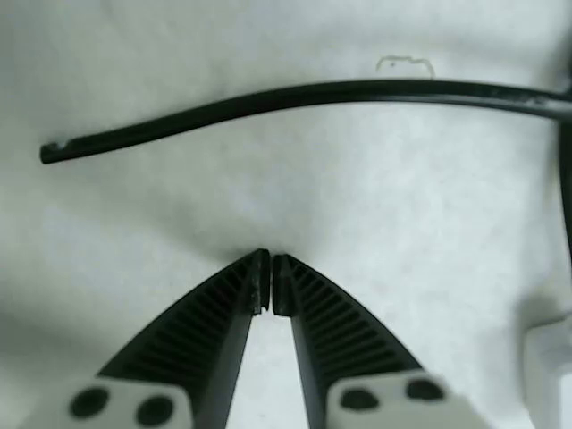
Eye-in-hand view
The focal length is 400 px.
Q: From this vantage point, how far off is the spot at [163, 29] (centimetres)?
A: about 9.4 centimetres
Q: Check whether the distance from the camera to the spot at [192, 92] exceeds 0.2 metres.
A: no
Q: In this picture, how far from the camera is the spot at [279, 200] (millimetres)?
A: about 112 millimetres
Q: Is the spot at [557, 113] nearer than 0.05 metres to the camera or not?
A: no
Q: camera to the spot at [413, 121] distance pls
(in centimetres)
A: about 10.0 centimetres
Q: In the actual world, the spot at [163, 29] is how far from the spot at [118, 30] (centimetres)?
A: about 1.1 centimetres
